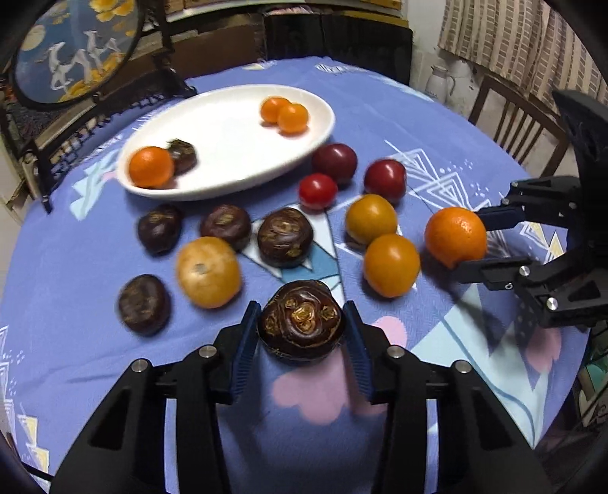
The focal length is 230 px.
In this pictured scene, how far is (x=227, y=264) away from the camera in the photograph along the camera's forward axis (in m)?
0.128

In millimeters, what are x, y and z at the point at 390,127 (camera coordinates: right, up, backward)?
(121, 166, -269)

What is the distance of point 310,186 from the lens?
16.9 cm

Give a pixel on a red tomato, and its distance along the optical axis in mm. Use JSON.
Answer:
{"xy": [317, 190], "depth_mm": 169}

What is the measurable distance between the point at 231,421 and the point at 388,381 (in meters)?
0.093

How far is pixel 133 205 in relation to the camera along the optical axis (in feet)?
0.645

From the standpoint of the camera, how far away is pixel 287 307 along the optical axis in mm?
105

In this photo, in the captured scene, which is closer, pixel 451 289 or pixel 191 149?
pixel 451 289

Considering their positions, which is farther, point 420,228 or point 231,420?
point 420,228

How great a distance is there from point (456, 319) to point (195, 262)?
0.171 m

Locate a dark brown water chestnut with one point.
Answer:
(300, 325)

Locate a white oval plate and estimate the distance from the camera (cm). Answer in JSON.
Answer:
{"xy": [236, 151], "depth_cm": 22.7}

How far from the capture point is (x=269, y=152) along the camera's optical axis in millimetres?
223

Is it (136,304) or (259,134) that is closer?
(136,304)

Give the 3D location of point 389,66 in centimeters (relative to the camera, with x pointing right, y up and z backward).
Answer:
(63.9, 131.7, -120.0)

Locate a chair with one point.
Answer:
[509,121]

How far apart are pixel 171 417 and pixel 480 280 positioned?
0.199 metres

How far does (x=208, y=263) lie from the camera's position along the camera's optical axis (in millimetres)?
124

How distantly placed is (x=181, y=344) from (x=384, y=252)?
135 millimetres

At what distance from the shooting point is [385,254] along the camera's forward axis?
12.5 centimetres

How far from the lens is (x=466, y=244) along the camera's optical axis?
0.379ft
